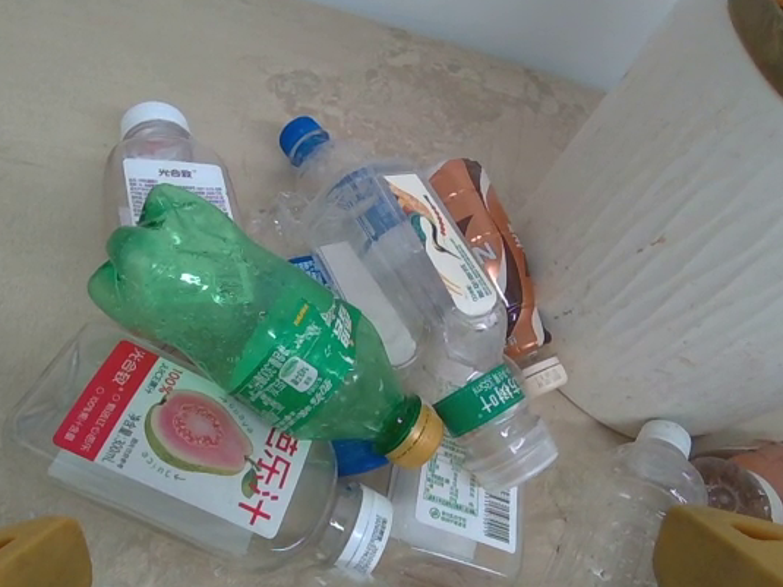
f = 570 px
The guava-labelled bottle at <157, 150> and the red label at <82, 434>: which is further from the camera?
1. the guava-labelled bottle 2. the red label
1.
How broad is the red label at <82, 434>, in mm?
17 mm
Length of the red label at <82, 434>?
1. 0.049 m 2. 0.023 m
1.
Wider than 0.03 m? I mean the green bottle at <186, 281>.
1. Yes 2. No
1.
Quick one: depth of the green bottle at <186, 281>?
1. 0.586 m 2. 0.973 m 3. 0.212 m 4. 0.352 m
3.
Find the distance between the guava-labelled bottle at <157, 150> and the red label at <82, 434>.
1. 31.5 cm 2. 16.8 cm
2.
